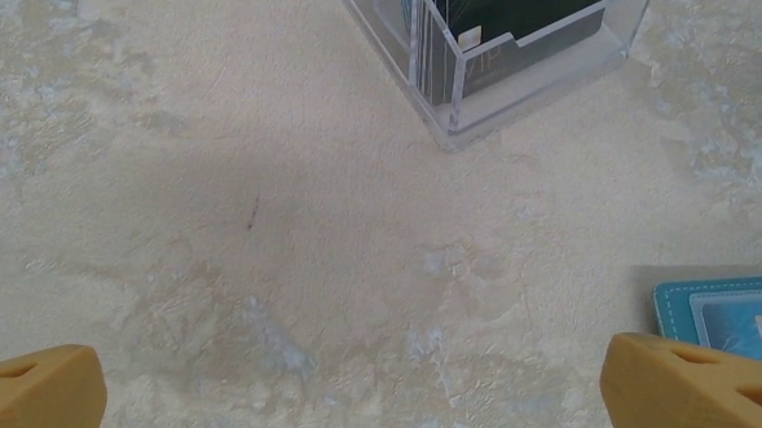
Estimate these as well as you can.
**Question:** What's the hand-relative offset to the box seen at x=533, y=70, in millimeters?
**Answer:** right 82 millimeters / up 17 millimeters / forward 151 millimeters

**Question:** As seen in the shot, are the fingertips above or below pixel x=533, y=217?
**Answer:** below

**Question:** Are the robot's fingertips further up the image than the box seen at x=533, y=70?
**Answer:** no

